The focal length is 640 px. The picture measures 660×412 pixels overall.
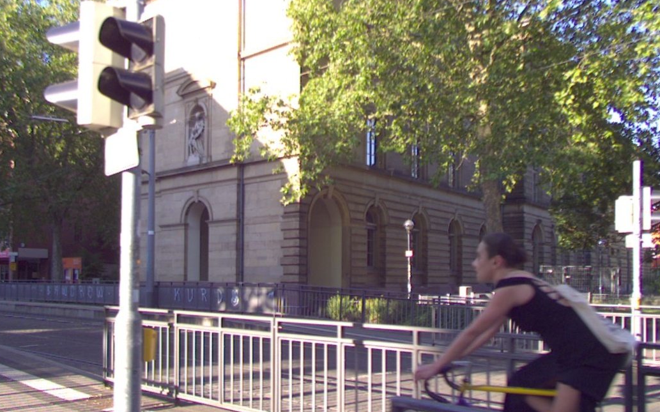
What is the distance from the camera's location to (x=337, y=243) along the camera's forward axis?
28.0 meters

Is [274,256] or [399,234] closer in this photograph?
[274,256]

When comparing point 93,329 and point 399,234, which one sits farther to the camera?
point 399,234

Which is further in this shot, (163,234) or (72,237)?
(72,237)

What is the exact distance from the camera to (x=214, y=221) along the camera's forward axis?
2807cm

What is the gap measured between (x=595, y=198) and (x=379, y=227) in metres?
10.1

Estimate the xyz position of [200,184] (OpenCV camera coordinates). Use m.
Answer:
(-5.94, -0.94, 28.99)

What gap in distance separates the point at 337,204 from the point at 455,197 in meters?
11.4

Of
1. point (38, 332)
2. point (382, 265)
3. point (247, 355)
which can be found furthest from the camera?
point (382, 265)

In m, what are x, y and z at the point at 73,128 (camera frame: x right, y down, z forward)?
(-14.86, -4.39, 36.52)

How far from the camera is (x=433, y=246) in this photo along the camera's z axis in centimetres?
3414

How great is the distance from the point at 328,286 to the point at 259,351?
5.20m

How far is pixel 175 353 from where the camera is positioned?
10.9 metres

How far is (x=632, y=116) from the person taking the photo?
20.4 m

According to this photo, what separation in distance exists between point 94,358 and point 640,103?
14.3 m

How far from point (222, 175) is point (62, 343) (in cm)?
1626

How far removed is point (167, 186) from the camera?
30.6m

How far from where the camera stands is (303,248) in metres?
25.5

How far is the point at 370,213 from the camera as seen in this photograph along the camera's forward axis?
100.0ft

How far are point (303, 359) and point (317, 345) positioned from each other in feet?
7.82

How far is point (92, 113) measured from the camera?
12.5 feet

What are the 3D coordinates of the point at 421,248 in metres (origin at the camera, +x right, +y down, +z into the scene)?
(4.76, 2.16, 33.79)

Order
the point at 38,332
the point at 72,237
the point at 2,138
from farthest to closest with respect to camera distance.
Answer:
the point at 72,237 > the point at 2,138 > the point at 38,332
